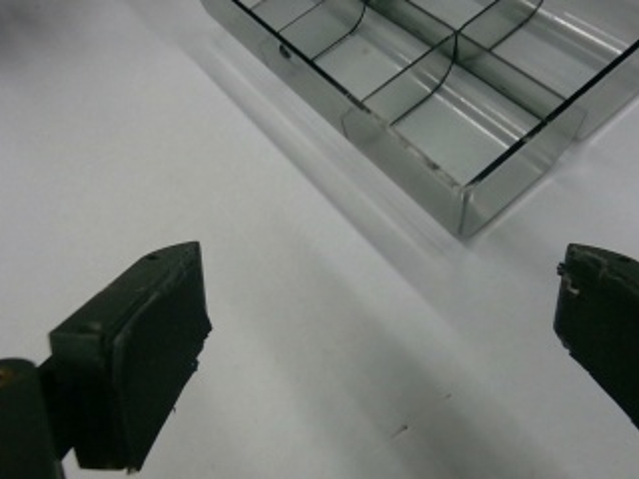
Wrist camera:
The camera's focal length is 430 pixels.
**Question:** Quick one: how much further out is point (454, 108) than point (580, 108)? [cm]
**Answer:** Point (454, 108) is 5.0 cm farther back.

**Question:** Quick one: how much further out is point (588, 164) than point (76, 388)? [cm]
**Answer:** Point (588, 164) is 10.0 cm farther back.

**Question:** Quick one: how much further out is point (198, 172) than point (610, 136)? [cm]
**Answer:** Point (198, 172) is 3.9 cm farther back.

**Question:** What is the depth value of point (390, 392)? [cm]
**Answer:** Depth: 14.5 cm.

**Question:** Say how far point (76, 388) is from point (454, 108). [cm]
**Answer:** Straight line: 17.3 cm.

